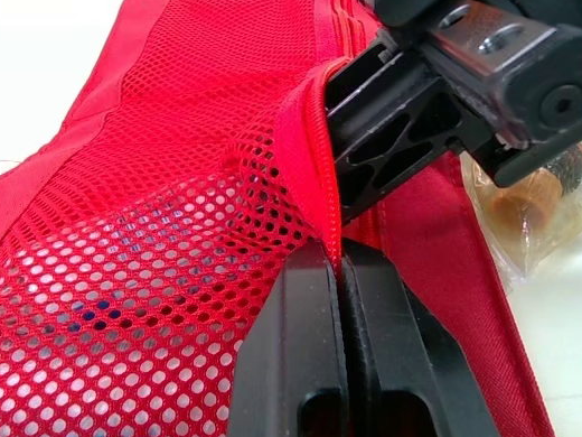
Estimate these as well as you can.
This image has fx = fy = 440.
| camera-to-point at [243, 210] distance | 13.1 centimetres |
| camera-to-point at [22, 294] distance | 12.3 centimetres |
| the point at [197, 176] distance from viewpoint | 15.1 centimetres |
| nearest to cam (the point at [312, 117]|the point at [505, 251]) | the point at [312, 117] |
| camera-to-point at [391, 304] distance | 6.7 centimetres |
